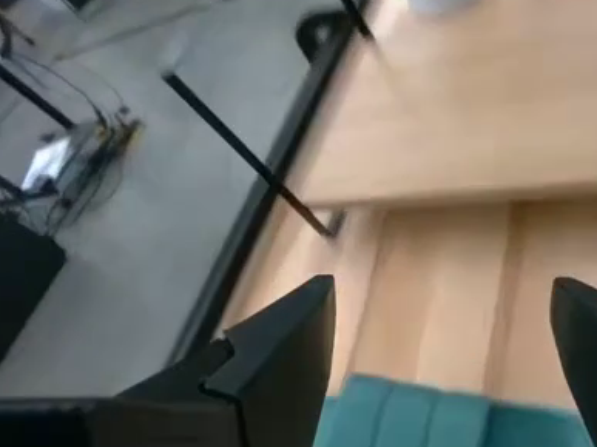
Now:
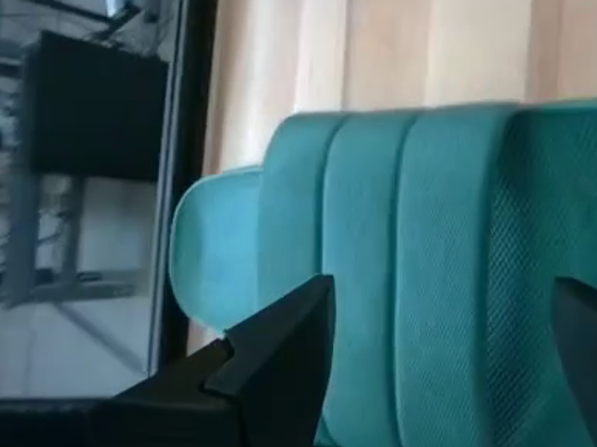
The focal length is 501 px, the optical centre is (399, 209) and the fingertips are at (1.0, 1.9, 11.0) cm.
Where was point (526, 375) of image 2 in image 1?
out of view
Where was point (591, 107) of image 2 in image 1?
[529, 408]
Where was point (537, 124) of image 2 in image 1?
[501, 412]
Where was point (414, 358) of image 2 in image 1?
out of view
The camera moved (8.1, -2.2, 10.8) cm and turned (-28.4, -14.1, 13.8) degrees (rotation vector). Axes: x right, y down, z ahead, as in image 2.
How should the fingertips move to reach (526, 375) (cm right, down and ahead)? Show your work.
Same point in image 1: out of view, so can't triangulate
Depth ~ 12.1 cm
Right of the camera = (x - centre x) * depth / focal length = (526 - 399) * 12.1 / 501 = 3.1 cm
Down from the camera = (y - centre y) * depth / focal length = (375 - 209) * 12.1 / 501 = 4.0 cm
From the fingertips = (right, down, depth) - fingertips = (3.1, 4.0, 12.1) - (1.0, 1.9, 11.0) = (2.1, 2.1, 1.1) cm
Between the fingers? no
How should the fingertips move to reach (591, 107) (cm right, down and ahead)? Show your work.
Same point in image 1: (529, 408)
Lens distortion: small
Without the rotation = (529, 408) rotated by (28.4, 14.1, -13.8) degrees = (679, 104)
Disparity in x = 679 - 591 = 88 px
Pixels from centre = 679 - 399 = 280 px
Depth = (focal length * move right - pixels from centre * move ahead) / disparity = (501 * 8.1 - 280 * 10.8) / 88 = (4058.1 - 3024) / 88 = 1034.1 / 88 = 11.8 cm
Right of the camera = (x - centre x) * depth / focal length = (591 - 399) * 11.8 / 501 = 4.5 cm
Down from the camera = (y - centre y) * depth / focal length = (107 - 209) * 11.8 / 501 = -2.4 cm
From the fingertips = (right, down, depth) - fingertips = (4.5, -2.4, 11.8) - (1.0, 1.9, 11.0) = (3.5, -4.3, 0.8) cm
Between the fingers? no
